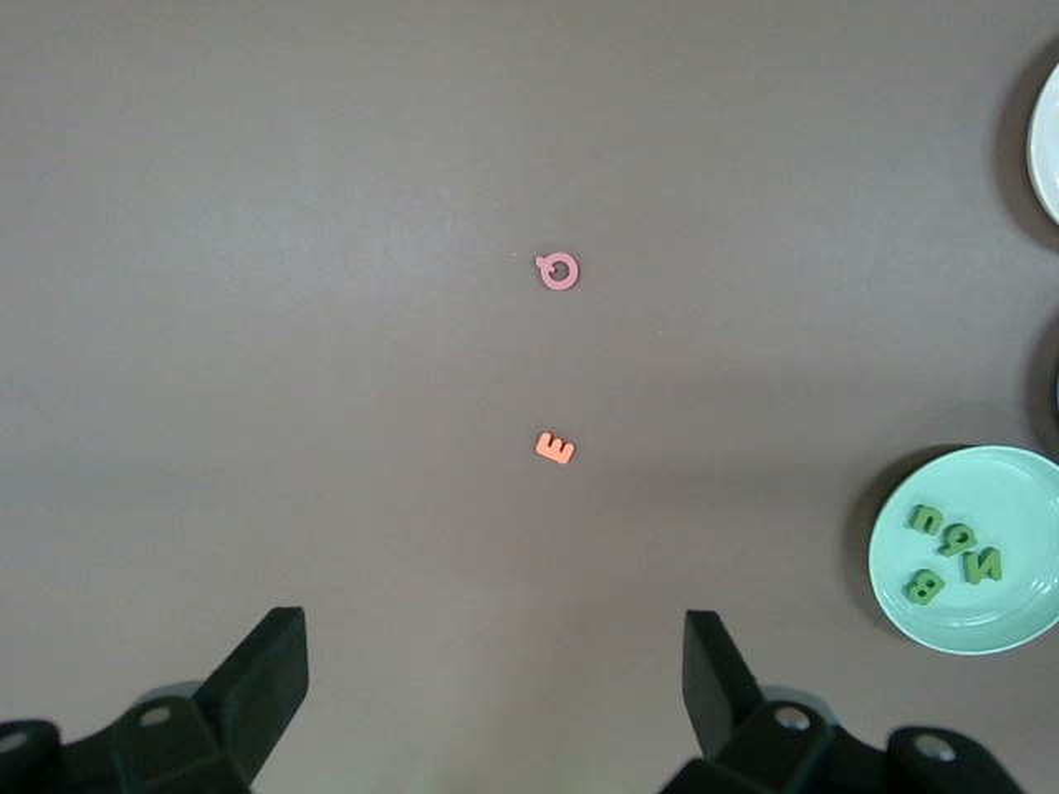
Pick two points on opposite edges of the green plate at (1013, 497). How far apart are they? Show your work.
True size ≈ 19.5 cm
Edges: (963, 449), (963, 654)
Size in pixels = 654 - 449 = 205 px
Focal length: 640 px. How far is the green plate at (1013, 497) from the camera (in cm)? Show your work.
Depth = focal length * true size / size in pixels = 640 * 19.5 / 205 = 60.9 cm
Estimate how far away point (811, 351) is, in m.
0.575
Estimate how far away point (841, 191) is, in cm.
55.3
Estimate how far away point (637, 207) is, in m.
0.561
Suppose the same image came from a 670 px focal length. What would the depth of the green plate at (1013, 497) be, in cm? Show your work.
Depth = focal length * true size / size in pixels = 670 * 19.5 / 205 = 63.7 cm
